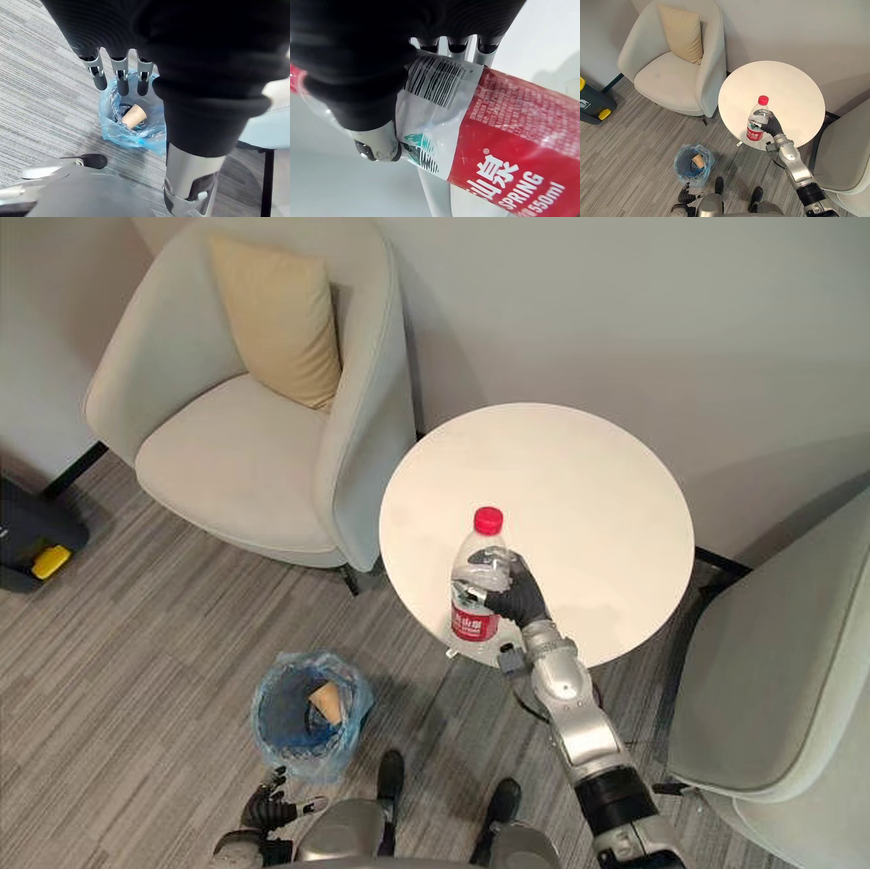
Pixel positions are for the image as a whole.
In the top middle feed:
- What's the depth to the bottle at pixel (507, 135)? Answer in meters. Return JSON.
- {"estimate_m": 0.067}
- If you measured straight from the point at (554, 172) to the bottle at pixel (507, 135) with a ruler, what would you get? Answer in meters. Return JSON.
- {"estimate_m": 0.026}
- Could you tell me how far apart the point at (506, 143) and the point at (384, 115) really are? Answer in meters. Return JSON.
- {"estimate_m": 0.059}
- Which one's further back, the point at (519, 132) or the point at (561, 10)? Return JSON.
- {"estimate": "point at (561, 10)"}
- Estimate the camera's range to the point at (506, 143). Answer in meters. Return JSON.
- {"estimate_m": 0.067}
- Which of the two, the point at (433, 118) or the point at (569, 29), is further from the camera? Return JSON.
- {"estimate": "point at (569, 29)"}
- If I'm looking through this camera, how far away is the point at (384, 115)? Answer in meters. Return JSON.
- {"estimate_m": 0.061}
